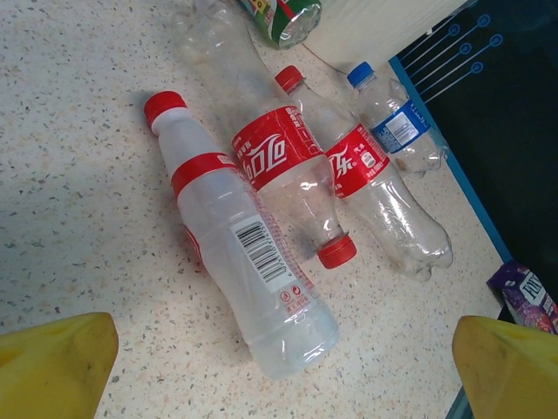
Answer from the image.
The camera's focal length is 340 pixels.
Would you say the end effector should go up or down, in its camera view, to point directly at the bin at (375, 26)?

Up.

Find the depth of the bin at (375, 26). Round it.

Approximately 39 cm.

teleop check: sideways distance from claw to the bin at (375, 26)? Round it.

10 cm to the right.

